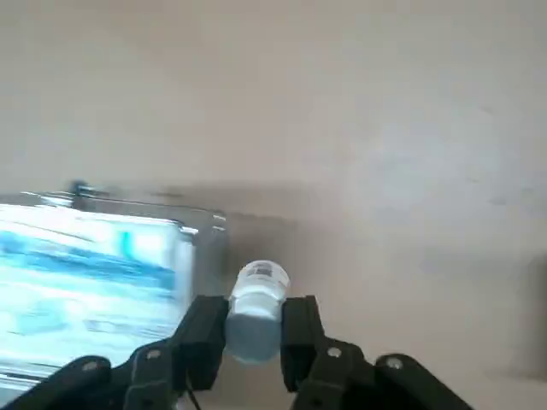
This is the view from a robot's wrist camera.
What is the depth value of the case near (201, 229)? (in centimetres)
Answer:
36.2 centimetres
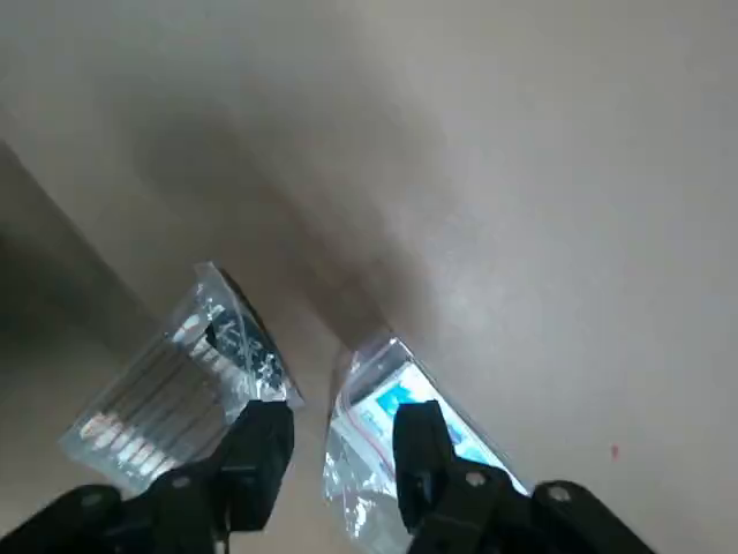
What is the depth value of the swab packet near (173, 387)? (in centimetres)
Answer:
21.1 centimetres
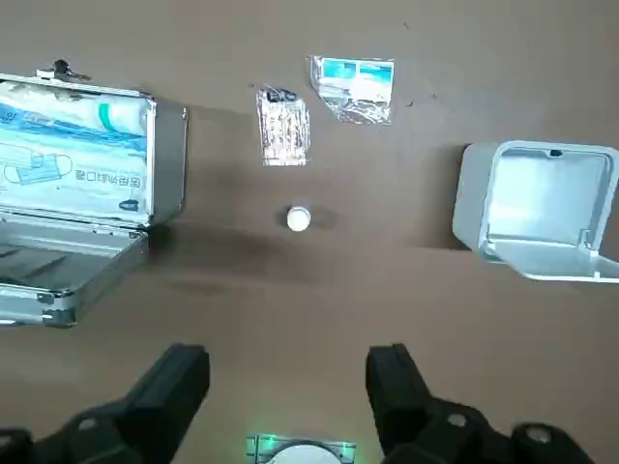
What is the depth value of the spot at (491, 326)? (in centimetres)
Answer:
61.2 centimetres
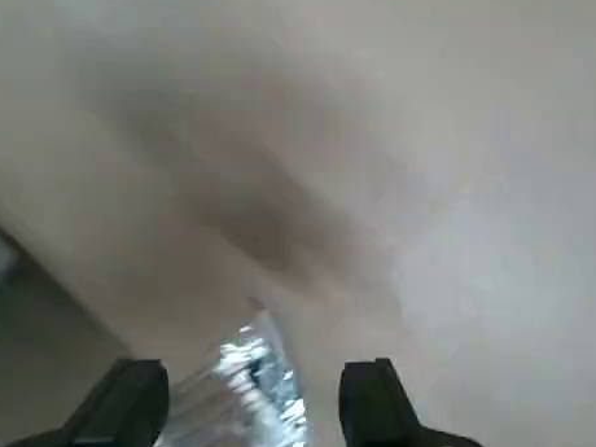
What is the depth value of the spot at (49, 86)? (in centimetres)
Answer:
24.7 centimetres
